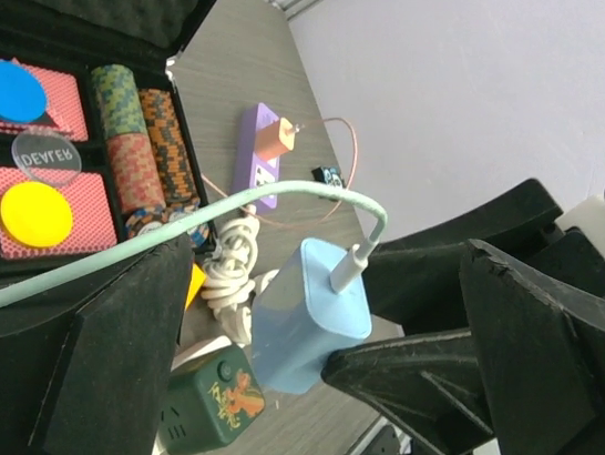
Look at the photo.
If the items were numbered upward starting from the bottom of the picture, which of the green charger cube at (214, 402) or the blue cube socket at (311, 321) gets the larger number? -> The blue cube socket
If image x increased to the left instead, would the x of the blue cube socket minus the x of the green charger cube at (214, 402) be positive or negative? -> Negative
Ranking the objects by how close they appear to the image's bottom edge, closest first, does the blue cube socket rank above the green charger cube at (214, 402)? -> No
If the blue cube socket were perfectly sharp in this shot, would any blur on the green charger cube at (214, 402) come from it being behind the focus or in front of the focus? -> Behind the focus
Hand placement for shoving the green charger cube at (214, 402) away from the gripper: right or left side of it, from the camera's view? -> Right
